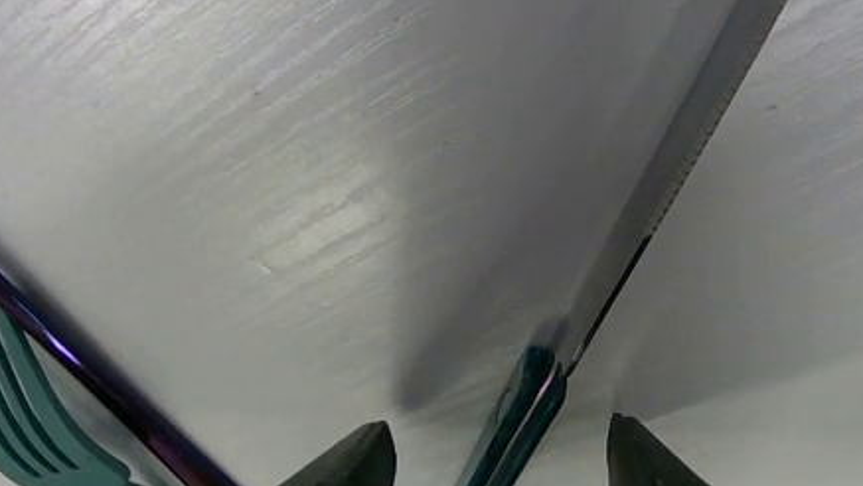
(1) If this photo were cropped to just its right half, would most of the teal fork at [6, 400] survive the crop?
Solution: No
(2) Which way should the gripper drift, left or right, to steer clear of the teal fork at [6, 400]?
Solution: Right
